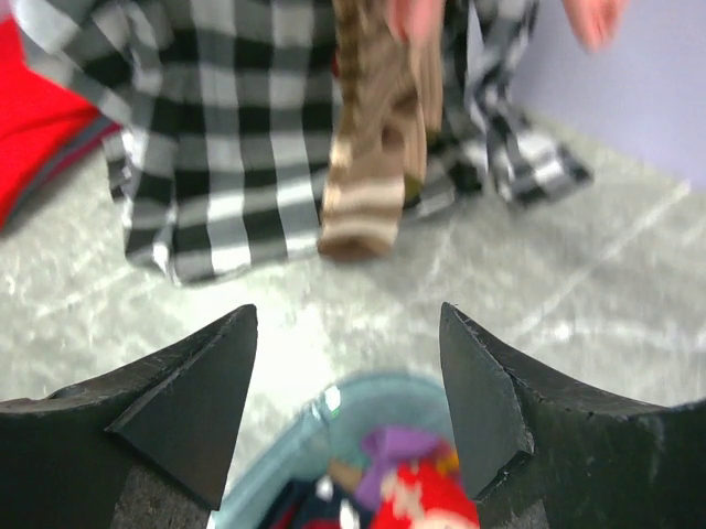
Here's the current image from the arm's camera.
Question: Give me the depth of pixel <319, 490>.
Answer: I'd say 331 millimeters.

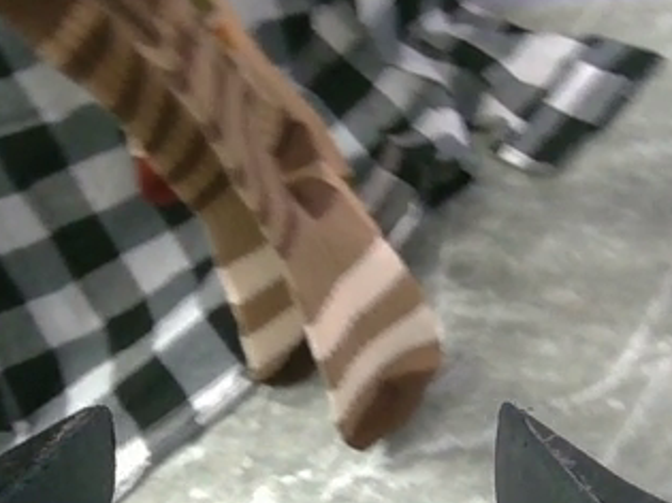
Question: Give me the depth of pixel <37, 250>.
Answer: I'd say 589 millimeters.

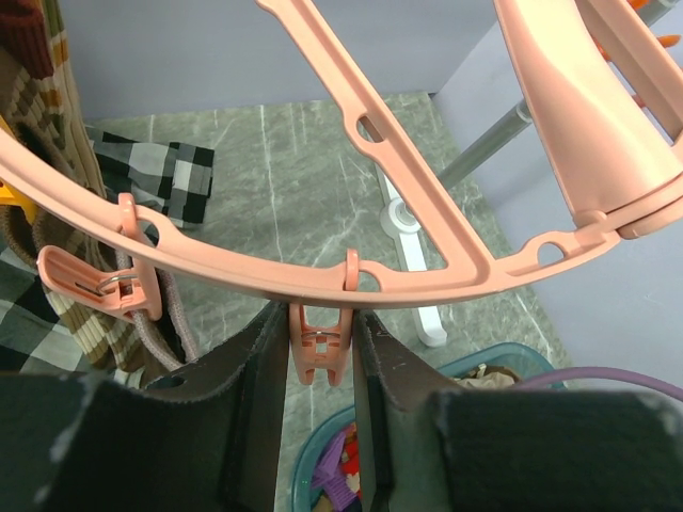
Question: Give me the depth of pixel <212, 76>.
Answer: I'd say 516 millimeters.

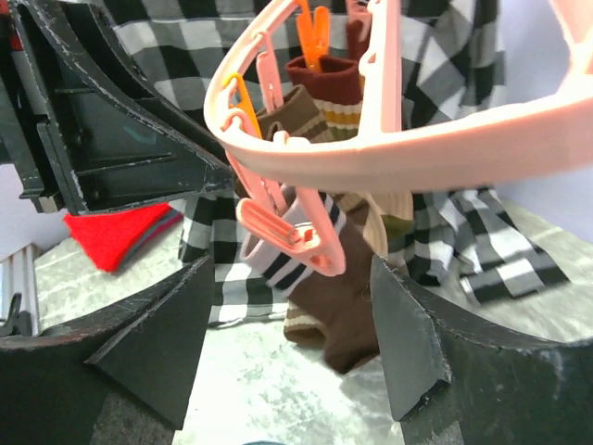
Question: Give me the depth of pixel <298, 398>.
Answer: I'd say 433 millimeters.

